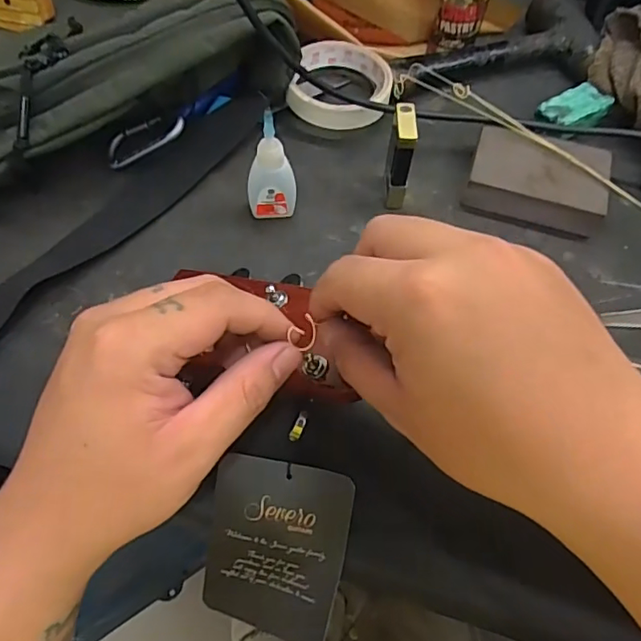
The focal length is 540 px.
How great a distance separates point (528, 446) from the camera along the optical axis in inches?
7.12

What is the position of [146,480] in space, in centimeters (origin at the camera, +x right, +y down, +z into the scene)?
(-6.8, 6.3, 21.3)

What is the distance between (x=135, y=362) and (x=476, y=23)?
430 millimetres

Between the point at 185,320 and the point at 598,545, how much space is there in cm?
16.9

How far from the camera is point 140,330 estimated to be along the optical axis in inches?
8.21

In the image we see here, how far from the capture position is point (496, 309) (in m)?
0.184

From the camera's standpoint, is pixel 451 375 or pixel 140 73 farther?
pixel 140 73

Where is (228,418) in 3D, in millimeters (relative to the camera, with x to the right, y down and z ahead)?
(-38, 41, 226)

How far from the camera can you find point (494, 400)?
181mm

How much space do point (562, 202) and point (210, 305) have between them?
28.7 cm

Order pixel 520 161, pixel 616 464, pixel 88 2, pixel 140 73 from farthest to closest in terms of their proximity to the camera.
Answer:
pixel 88 2
pixel 520 161
pixel 140 73
pixel 616 464

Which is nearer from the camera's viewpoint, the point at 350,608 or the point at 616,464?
the point at 616,464

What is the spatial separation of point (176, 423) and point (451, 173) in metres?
0.313

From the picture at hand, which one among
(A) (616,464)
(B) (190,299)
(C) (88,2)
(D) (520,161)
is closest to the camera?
(A) (616,464)

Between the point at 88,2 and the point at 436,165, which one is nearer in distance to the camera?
the point at 436,165

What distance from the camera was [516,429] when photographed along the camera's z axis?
0.593ft

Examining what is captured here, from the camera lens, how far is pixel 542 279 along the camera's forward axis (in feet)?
0.662

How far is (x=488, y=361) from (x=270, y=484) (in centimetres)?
16.3

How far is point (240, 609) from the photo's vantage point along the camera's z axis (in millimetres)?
302

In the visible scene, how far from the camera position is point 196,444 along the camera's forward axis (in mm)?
219

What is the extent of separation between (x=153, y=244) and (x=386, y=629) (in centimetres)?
34.9

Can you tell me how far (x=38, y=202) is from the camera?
394 millimetres

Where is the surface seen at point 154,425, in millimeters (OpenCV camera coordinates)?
(-63, 40, 207)
